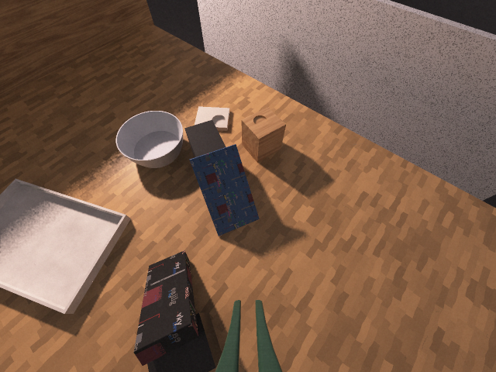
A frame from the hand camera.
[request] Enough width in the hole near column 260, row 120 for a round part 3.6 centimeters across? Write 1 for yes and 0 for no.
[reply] 0
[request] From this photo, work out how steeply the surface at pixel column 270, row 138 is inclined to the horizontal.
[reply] 89 degrees
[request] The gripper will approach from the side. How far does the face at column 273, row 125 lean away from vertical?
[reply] 90 degrees
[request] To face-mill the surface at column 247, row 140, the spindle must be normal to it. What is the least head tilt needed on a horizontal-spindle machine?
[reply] 0 degrees
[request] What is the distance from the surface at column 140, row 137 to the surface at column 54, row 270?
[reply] 27.6 centimeters
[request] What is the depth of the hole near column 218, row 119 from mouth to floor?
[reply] 0.8 centimeters
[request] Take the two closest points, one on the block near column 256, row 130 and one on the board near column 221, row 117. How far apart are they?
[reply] 5.1 centimeters
